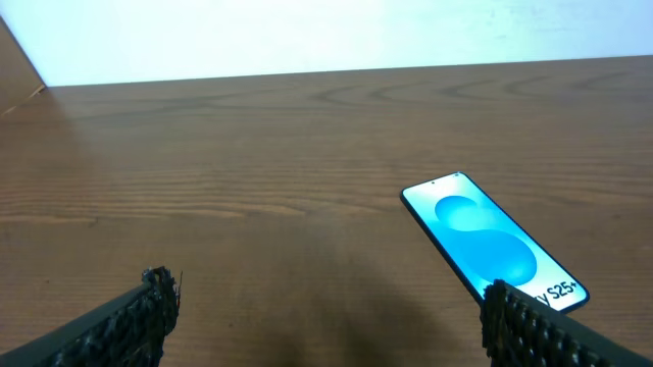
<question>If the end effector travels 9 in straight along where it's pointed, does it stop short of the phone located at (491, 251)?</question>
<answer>no</answer>
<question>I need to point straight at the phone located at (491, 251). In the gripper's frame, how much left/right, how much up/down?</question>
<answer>right 0.133 m, down 0.095 m</answer>
